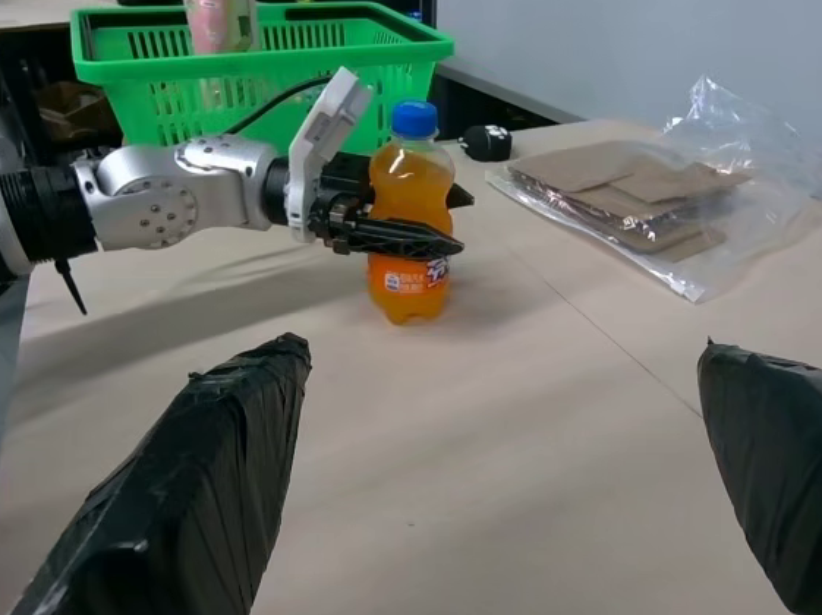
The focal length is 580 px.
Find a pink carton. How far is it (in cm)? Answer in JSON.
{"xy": [216, 5], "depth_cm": 59.9}
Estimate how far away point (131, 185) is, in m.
0.352
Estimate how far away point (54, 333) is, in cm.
40.9
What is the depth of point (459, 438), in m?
0.334
